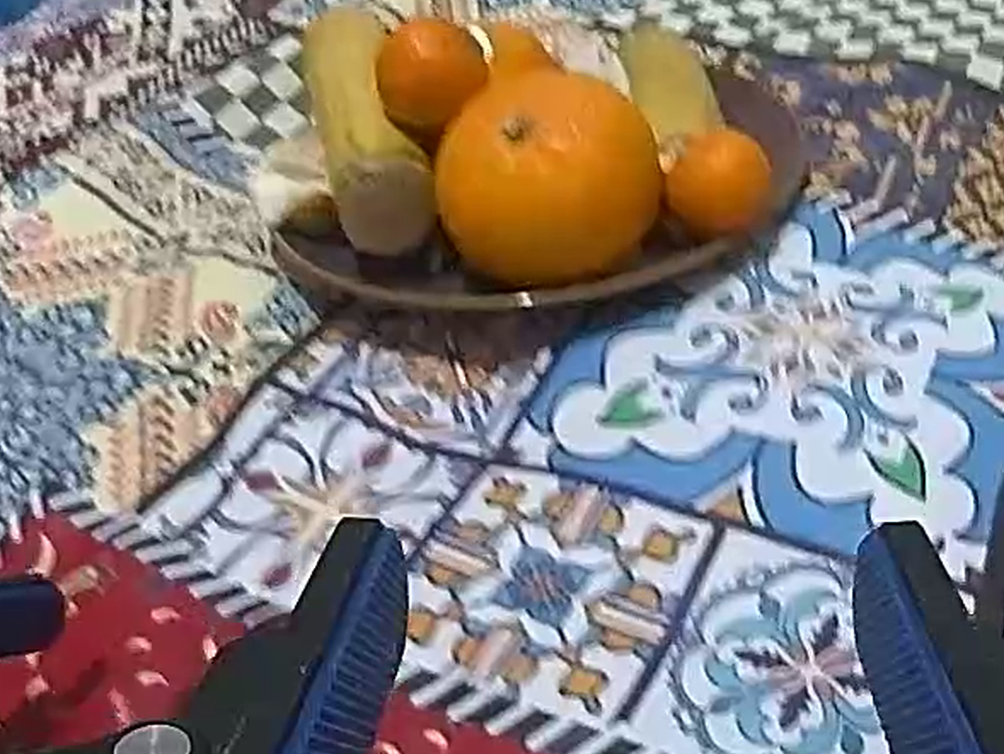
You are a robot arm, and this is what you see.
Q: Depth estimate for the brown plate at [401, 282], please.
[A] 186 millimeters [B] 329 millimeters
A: B
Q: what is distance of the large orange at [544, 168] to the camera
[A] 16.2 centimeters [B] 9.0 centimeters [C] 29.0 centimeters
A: C
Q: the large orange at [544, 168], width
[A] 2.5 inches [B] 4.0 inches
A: A
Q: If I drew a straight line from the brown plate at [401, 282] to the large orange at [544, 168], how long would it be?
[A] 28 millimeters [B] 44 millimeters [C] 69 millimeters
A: C
